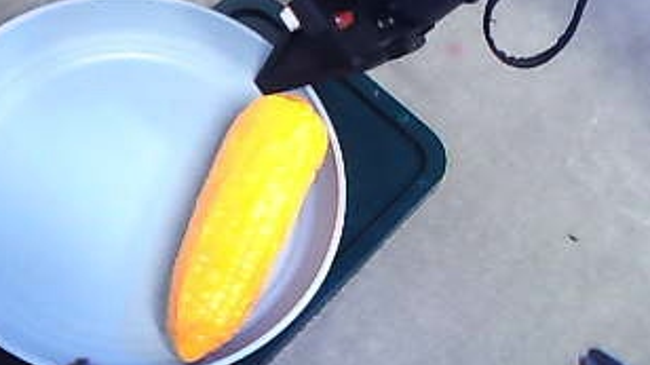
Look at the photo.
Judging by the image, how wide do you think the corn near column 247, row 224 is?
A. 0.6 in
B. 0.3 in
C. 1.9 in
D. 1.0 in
C
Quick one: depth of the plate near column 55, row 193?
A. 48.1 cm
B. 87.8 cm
A
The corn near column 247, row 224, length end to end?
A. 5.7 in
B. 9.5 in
A
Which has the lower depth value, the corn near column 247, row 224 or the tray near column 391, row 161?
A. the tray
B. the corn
B
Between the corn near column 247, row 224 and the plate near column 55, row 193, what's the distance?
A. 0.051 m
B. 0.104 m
B
